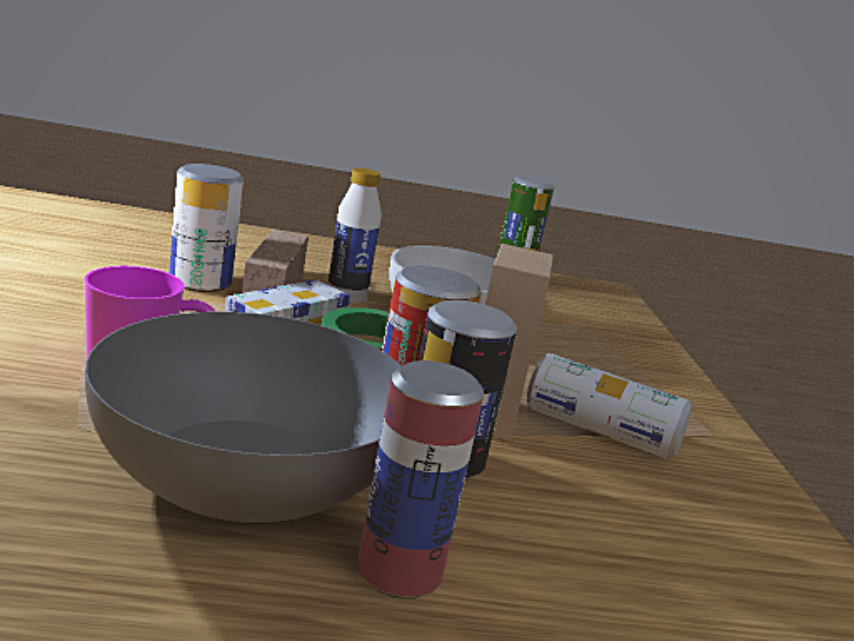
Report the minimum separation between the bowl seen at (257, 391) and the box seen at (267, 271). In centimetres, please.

22cm

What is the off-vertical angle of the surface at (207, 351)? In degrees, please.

21°

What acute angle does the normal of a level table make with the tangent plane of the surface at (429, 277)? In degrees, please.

90°

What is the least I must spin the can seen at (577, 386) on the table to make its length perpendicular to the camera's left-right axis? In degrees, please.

68°

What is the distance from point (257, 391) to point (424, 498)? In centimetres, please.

24cm

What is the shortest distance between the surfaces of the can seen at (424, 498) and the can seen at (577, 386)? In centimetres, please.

25cm

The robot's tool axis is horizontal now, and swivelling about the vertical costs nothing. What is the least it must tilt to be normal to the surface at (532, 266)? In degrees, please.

88°

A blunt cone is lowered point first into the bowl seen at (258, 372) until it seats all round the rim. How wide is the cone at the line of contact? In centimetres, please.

21cm

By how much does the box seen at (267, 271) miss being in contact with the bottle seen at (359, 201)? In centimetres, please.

3cm

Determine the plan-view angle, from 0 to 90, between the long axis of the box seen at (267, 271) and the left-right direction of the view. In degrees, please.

87°

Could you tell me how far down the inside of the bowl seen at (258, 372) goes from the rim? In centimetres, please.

7cm

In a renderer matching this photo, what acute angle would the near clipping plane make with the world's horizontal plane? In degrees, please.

70°

